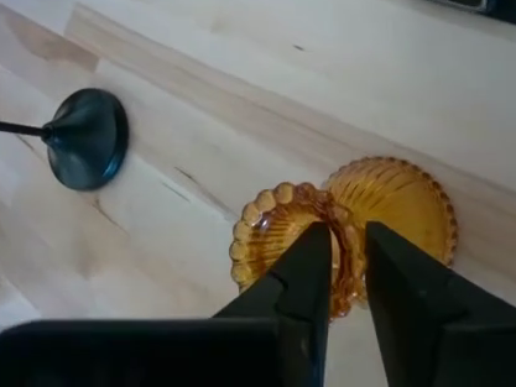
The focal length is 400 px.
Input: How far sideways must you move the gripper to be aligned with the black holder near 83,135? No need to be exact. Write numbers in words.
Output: left by fifteen centimetres
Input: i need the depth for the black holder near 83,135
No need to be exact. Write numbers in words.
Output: twenty-five centimetres
